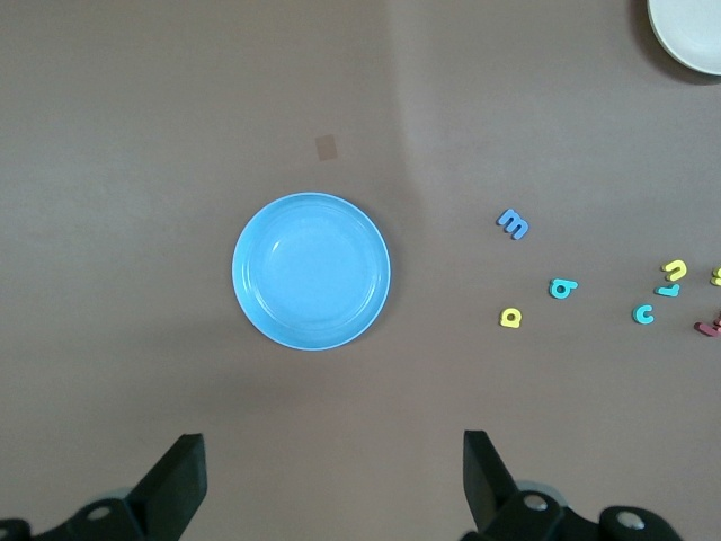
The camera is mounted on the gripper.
Give me the depth of the spot at (237, 73). Report lengths in inches. A rough figure will do. Format: JSON -> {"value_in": 21}
What's the distance to the spot at (192, 330) from the camera position? Report lengths in inches. A rough figure will do. Format: JSON -> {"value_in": 23}
Give me the depth of the spot at (69, 295). Report lengths in inches. A rough figure will do. Format: JSON -> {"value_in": 23}
If I'm looking through this camera, how far away is the spot at (397, 142)? Report lengths in inches. A rough figure will do. Format: JSON -> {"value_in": 22}
Say how far the spot at (397, 142) is from the spot at (192, 330). Report lengths in inches. A rough figure will do. Format: JSON -> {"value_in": 14}
